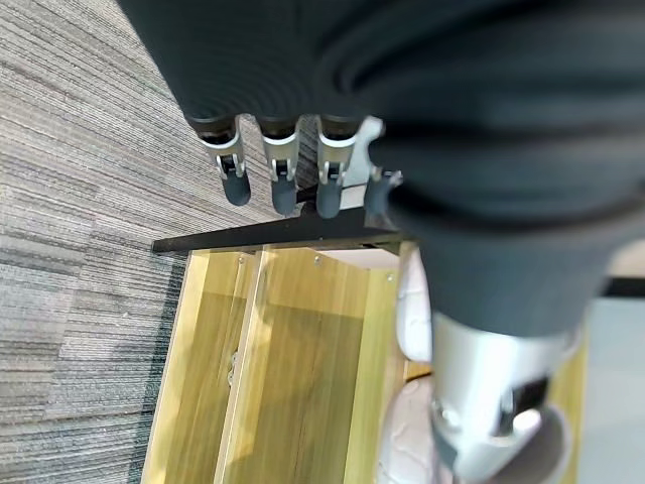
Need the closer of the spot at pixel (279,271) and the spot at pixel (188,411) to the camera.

The spot at pixel (279,271).

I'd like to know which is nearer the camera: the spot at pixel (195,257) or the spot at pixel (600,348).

The spot at pixel (600,348).

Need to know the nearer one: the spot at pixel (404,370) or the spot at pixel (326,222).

The spot at pixel (404,370).

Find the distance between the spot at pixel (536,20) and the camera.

3.8 centimeters.

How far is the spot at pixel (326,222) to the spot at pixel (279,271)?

11.7 centimeters.

